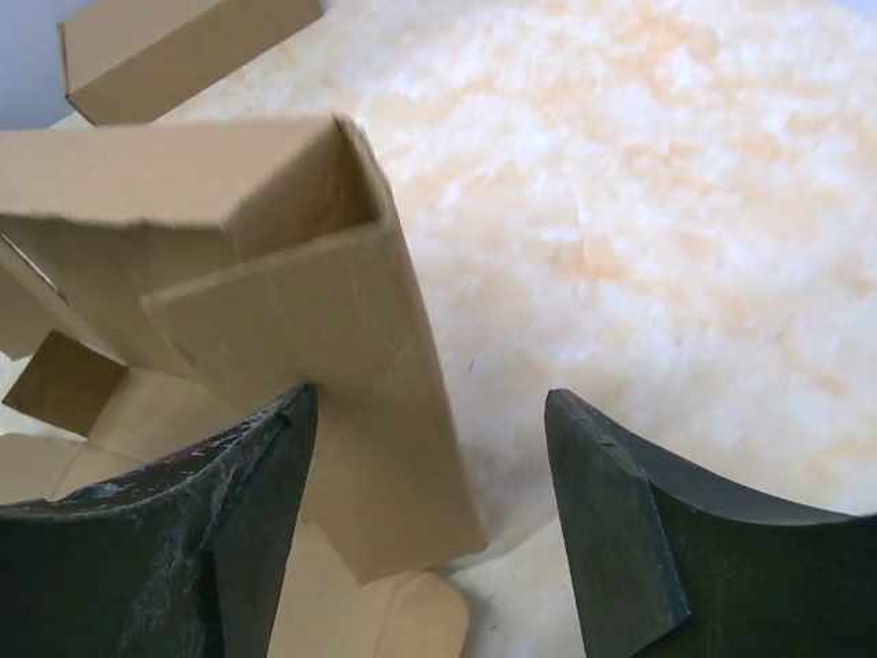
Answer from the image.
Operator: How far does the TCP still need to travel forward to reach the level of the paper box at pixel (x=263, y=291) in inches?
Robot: 0.4 in
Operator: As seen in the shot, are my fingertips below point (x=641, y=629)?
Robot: no
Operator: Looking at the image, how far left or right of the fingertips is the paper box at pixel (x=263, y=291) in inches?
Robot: left: 1.5 in
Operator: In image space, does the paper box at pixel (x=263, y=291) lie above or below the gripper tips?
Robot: above
